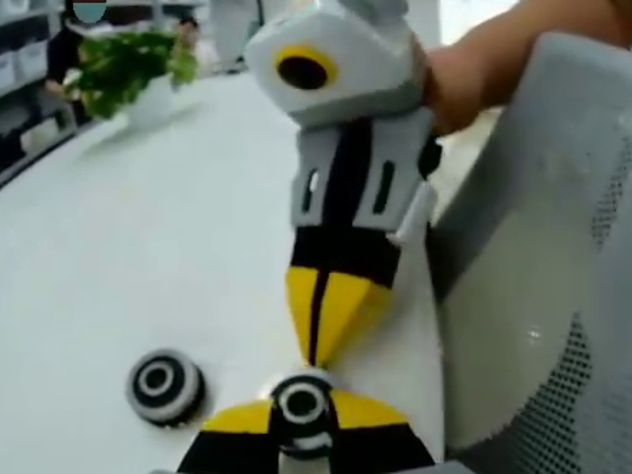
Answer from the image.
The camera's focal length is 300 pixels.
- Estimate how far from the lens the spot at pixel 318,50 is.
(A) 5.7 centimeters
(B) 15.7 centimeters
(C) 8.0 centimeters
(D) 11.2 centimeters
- (D) 11.2 centimeters
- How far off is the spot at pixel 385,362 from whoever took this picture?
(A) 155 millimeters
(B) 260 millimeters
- (A) 155 millimeters
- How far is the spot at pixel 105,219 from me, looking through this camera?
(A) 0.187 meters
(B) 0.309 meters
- (B) 0.309 meters
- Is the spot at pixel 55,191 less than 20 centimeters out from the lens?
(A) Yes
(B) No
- (B) No
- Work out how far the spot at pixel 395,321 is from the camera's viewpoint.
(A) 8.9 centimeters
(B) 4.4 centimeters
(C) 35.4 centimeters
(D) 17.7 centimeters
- (D) 17.7 centimeters
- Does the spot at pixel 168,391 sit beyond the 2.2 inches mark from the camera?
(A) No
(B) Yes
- (B) Yes
